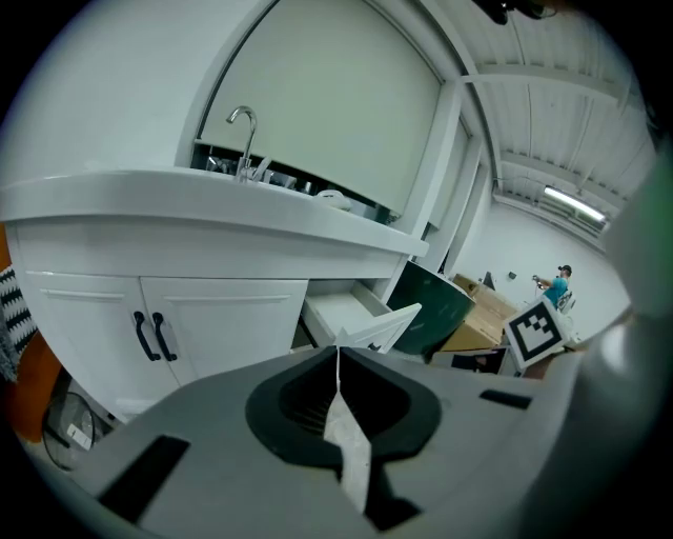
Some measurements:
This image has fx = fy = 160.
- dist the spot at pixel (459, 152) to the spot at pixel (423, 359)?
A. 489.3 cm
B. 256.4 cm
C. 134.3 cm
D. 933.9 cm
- B. 256.4 cm
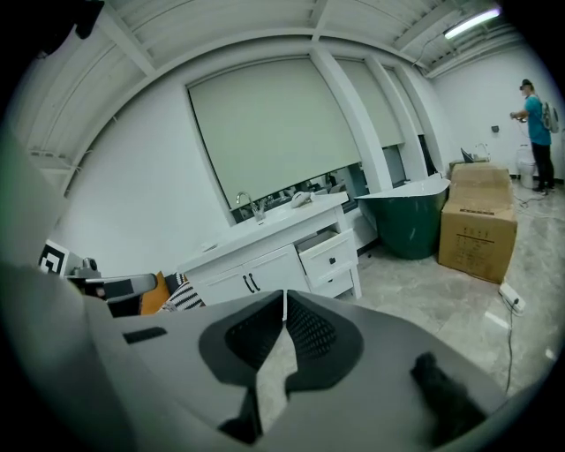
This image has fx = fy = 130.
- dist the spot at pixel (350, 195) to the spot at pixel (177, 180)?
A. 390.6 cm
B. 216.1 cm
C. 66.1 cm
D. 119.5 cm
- B. 216.1 cm
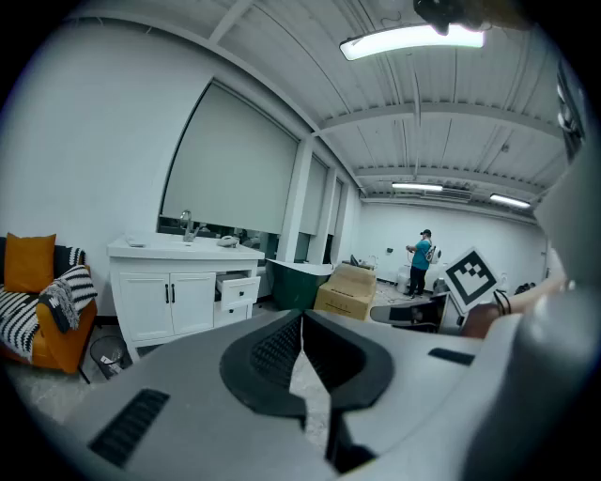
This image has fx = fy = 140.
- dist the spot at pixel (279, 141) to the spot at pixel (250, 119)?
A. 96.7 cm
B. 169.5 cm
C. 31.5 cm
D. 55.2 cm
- D. 55.2 cm
